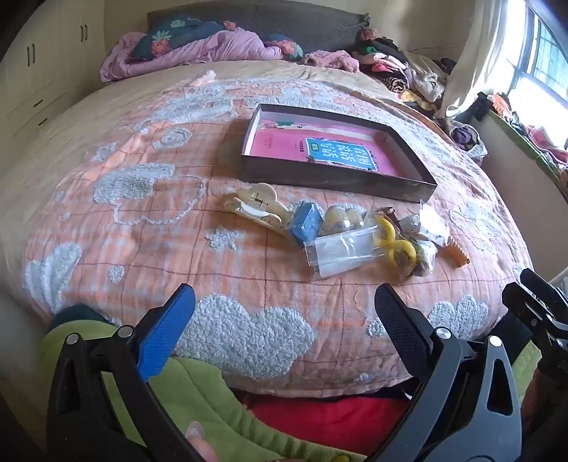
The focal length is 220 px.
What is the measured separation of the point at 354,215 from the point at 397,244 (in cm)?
6.0

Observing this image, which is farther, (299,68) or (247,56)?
(247,56)

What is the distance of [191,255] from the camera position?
0.214 m

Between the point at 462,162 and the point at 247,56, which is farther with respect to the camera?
the point at 247,56

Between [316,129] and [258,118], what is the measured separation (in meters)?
0.124

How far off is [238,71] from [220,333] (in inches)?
43.39

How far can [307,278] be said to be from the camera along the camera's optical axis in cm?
21.4

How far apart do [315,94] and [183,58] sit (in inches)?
43.70

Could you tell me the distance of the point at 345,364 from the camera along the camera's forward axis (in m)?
0.184

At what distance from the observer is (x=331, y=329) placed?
190 millimetres

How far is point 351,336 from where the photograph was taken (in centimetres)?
18.9

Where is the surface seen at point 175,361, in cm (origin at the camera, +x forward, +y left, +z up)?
(16.3, 10.4, -13.0)

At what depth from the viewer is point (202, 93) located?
1.789 ft

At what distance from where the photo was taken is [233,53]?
3.622ft

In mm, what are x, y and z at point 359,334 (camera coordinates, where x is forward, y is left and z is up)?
(189, -76, -107)

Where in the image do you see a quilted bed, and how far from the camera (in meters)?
(149, 227), 0.227 meters

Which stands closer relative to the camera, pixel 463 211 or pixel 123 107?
pixel 463 211

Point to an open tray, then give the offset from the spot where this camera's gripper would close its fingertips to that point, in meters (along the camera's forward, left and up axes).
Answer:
[320,178], offset (0.149, -0.048, 0.098)

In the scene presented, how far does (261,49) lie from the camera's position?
1.141 meters
